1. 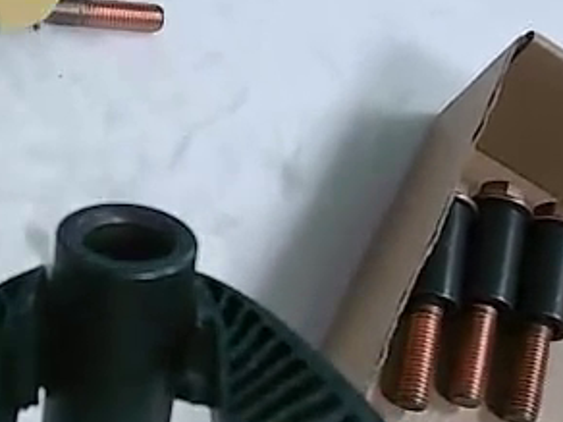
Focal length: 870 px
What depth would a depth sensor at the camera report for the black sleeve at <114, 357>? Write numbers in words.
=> twelve centimetres
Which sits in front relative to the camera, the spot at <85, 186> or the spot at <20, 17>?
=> the spot at <20, 17>
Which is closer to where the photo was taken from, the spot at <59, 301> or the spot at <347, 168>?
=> the spot at <59, 301>
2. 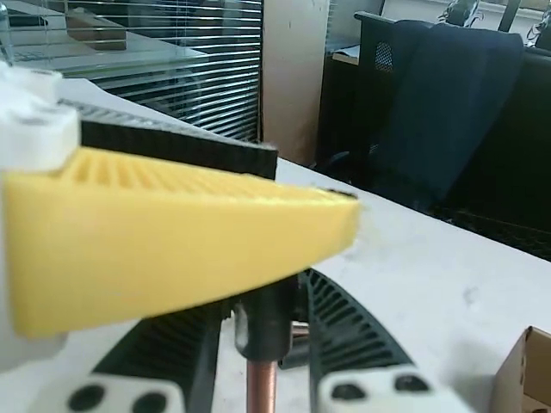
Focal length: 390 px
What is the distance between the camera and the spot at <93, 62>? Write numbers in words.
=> sixty-five centimetres
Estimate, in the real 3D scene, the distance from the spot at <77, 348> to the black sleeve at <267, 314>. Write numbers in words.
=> nineteen centimetres
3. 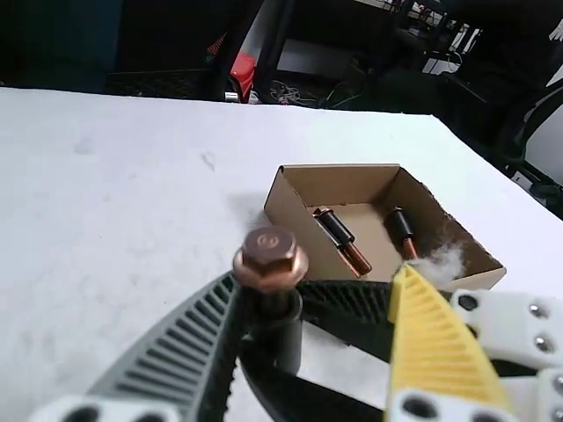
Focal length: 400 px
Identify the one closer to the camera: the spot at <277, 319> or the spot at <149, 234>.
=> the spot at <277, 319>
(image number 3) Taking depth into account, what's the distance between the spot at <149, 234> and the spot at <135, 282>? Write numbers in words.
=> five centimetres
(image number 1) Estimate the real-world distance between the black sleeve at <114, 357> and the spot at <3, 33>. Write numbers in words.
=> seventeen centimetres
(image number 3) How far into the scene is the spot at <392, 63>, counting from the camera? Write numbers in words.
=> two hundred twelve centimetres
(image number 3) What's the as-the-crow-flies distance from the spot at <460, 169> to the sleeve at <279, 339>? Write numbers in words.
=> fifty-three centimetres
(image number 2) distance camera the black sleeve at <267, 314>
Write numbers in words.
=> ten centimetres
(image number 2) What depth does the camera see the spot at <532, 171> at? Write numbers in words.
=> fifty-four centimetres
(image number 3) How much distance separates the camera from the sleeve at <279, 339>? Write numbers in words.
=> twelve centimetres
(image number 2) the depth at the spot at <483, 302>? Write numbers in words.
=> thirty-three centimetres
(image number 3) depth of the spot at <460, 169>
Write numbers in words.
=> fifty-seven centimetres
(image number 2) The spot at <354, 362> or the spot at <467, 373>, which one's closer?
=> the spot at <354, 362>
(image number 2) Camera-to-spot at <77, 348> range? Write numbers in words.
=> twenty-three centimetres
